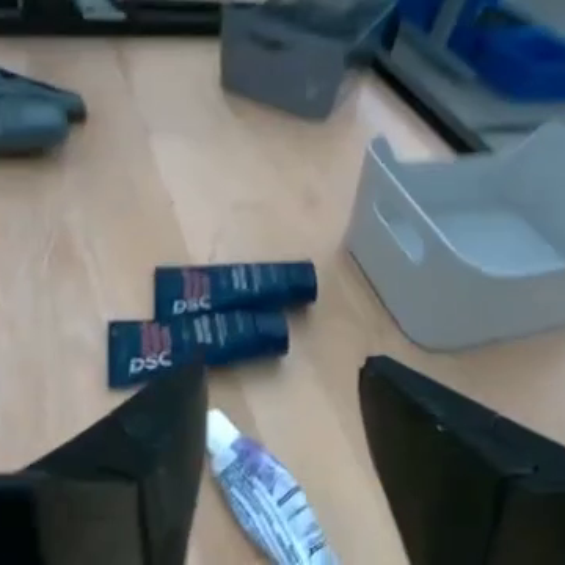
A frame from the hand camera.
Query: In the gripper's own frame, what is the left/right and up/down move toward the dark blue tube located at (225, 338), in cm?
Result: 1.6 cm to the left / 7.1 cm down
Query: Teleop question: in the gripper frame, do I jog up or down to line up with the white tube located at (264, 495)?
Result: down
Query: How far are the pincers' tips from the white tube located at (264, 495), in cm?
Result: 14.4 cm
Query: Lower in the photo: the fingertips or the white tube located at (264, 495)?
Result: the white tube located at (264, 495)
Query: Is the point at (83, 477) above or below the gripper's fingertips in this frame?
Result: below
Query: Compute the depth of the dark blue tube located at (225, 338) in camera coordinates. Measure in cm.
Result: 28.2 cm
